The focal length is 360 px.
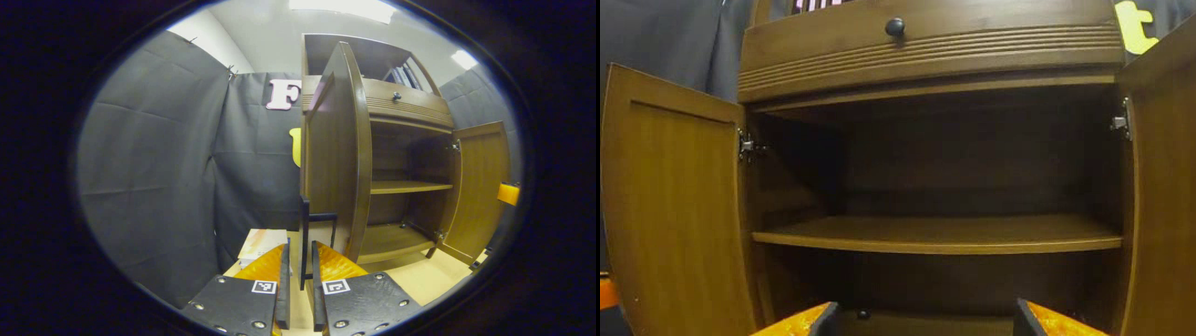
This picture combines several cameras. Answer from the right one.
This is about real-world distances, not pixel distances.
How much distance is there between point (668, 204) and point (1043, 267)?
735mm

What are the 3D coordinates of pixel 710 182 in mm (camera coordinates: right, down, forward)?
(-262, 24, 447)

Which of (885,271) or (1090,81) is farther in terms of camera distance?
(885,271)

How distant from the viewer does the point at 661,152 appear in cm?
36.3

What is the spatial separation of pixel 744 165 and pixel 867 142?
1.248 ft

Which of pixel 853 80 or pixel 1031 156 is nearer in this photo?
pixel 853 80

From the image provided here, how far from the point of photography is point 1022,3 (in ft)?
1.258

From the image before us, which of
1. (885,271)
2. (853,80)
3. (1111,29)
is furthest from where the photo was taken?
(885,271)

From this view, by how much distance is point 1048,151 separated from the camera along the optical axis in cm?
71.7

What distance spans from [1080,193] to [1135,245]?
1.271 ft

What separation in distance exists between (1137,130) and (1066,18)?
0.175 m

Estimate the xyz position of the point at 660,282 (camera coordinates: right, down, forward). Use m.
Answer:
(-0.287, 0.155, 0.337)

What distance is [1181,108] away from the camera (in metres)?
0.223

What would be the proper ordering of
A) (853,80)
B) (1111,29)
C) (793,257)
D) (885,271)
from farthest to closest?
1. (885,271)
2. (793,257)
3. (853,80)
4. (1111,29)

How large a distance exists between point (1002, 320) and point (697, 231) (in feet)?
2.138

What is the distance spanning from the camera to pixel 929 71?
415mm

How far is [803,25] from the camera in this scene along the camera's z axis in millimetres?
486

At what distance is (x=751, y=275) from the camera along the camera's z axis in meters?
0.509

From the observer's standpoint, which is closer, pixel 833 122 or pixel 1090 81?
pixel 1090 81

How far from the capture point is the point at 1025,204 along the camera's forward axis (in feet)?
2.405

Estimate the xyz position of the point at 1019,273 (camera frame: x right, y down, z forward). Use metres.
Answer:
(0.274, 0.277, 0.751)

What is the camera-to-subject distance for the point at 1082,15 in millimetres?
357

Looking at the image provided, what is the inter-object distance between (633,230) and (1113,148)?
601 millimetres
